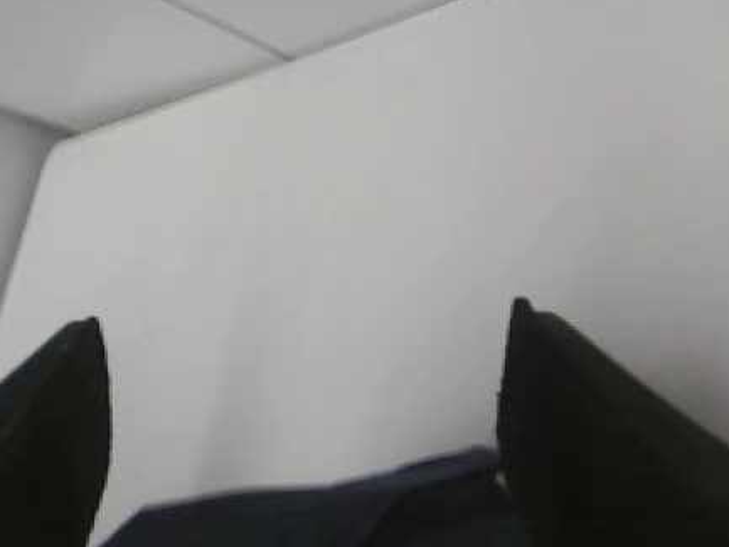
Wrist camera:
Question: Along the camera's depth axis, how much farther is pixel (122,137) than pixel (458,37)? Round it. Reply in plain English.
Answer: About 30 centimeters.

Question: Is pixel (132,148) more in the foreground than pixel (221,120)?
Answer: no

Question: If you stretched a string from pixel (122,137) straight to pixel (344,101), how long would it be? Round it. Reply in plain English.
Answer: Roughly 31 centimeters in a straight line.

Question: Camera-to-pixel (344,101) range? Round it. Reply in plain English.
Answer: The depth is 44 centimeters.

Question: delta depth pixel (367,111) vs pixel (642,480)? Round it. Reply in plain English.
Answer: My estimate is 34 centimeters.

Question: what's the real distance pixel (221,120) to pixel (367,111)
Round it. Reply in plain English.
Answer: 16 centimeters or so.

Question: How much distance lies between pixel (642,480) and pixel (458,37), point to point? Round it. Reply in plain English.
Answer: Looks like 33 centimeters.

